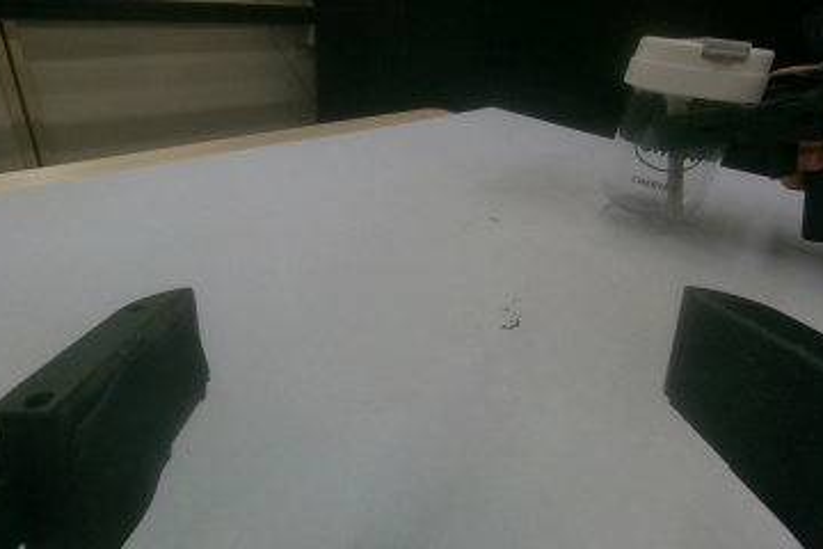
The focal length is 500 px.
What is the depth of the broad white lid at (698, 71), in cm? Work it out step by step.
Actual span ≈ 3.4 cm
Endpoints: (695, 98), (702, 39)
Span in pixels = √((702 - 695)² + (98 - 39)²) = 59 px
Depth = focal length · actual span / span in pixels = 500 · 3.4 / 59 = 28.8 cm
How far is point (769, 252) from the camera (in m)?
0.349
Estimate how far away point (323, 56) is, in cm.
162.4
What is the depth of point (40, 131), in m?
1.256
